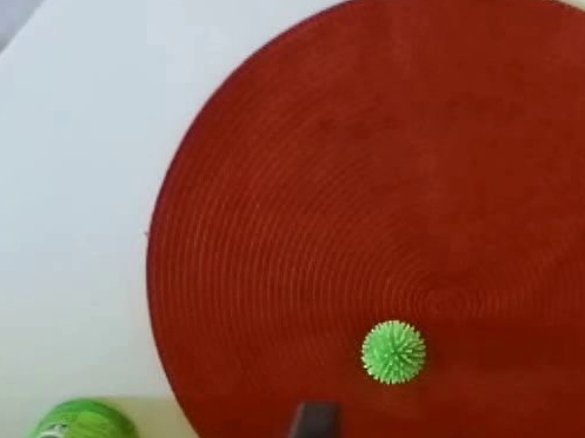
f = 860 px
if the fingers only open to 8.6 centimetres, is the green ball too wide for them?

No

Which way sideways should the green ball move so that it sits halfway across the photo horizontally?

Left

